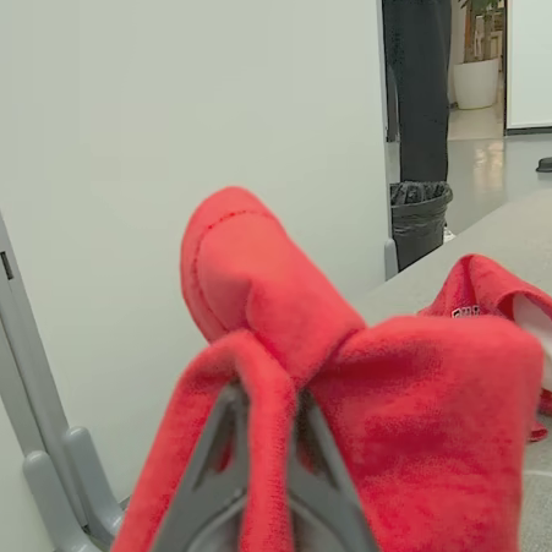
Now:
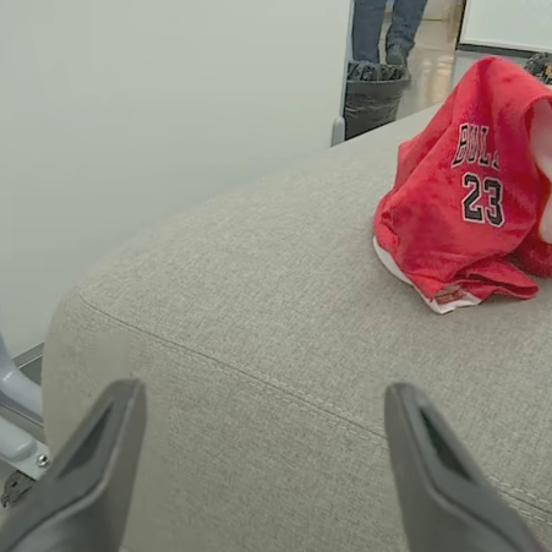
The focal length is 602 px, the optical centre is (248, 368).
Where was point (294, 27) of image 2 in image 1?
[334, 177]
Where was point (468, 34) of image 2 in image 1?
[514, 119]
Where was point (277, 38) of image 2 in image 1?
[320, 190]
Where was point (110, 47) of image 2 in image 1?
[179, 235]
